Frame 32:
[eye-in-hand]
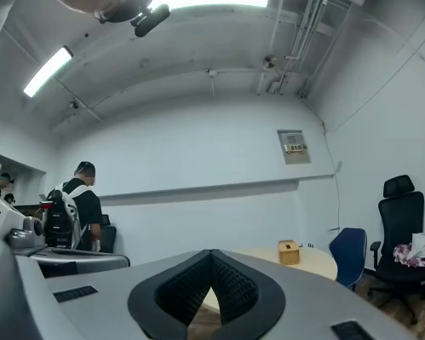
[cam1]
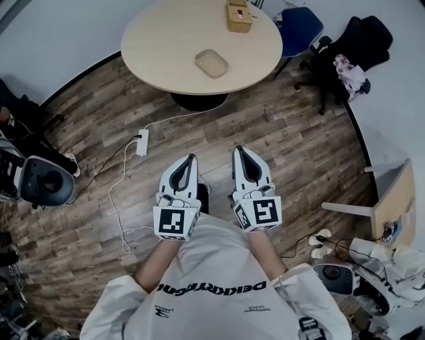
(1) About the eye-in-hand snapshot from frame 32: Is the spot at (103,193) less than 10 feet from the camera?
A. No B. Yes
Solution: B
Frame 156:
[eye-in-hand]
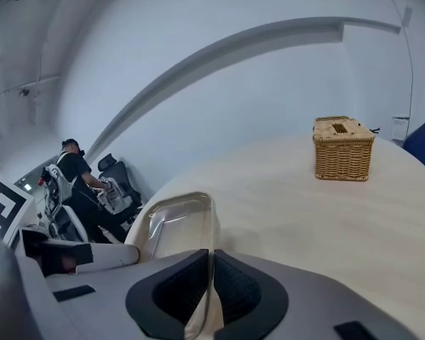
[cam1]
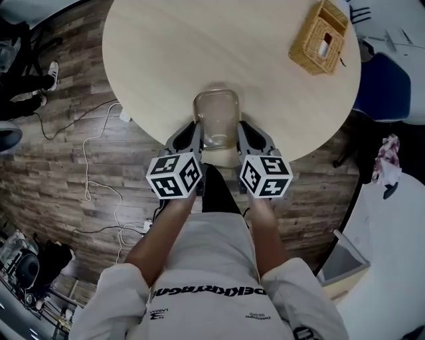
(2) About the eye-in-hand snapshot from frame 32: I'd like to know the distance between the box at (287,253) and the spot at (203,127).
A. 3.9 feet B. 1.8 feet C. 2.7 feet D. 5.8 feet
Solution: D
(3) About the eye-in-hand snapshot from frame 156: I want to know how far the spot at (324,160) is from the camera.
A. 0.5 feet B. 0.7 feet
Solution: B
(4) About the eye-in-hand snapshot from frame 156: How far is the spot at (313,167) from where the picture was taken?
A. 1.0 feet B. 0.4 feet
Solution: A
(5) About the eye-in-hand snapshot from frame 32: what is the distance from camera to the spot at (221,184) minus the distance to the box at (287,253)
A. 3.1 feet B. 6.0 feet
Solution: A
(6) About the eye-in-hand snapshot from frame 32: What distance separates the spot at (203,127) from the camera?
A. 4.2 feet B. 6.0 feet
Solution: B
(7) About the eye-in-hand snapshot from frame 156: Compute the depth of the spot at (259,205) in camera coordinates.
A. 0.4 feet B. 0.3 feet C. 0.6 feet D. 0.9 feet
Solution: D
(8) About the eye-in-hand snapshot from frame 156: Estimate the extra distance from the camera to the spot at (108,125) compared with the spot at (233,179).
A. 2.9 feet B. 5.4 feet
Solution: A
